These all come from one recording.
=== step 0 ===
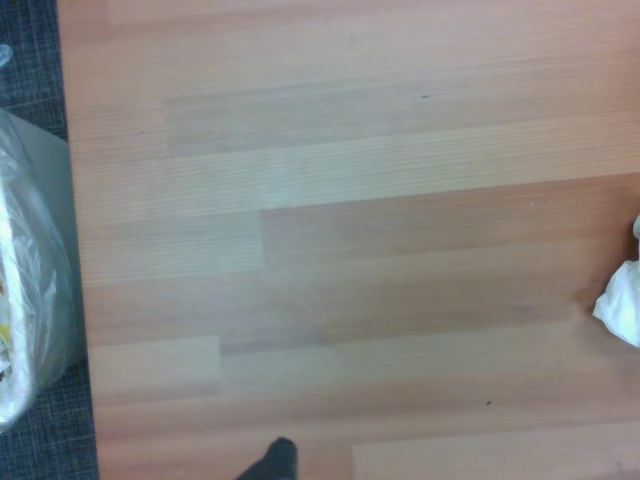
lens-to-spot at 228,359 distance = 439 mm.
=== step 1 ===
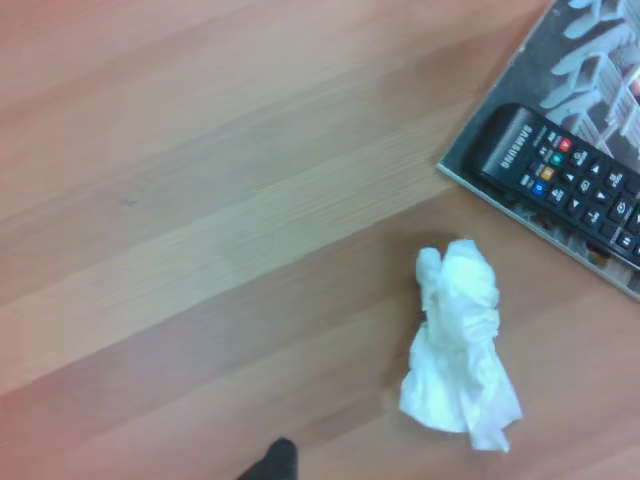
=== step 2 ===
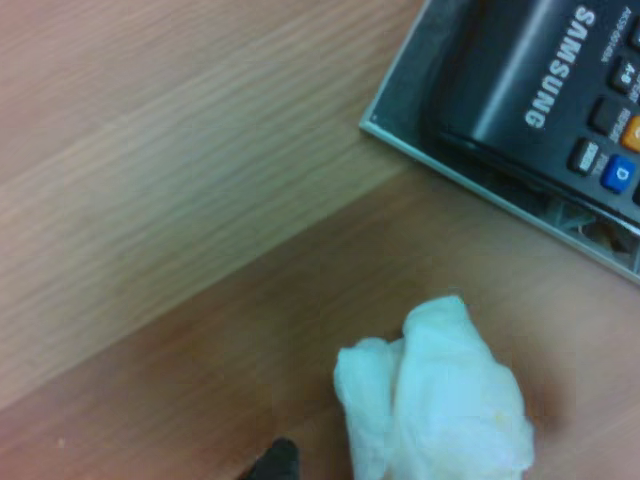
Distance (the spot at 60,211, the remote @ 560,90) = 112 mm.
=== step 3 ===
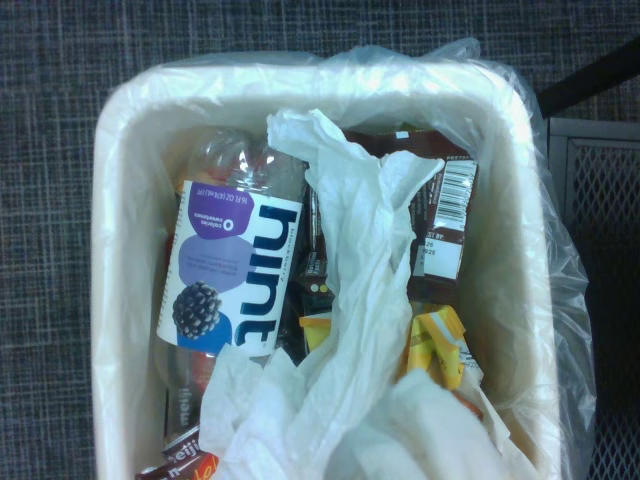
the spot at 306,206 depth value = 382 mm.
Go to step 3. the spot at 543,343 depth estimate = 332 mm.
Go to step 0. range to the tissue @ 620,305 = 408 mm.
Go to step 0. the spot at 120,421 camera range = 441 mm.
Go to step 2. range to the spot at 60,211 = 136 mm.
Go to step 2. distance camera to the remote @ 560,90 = 127 mm.
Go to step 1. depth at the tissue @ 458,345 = 298 mm.
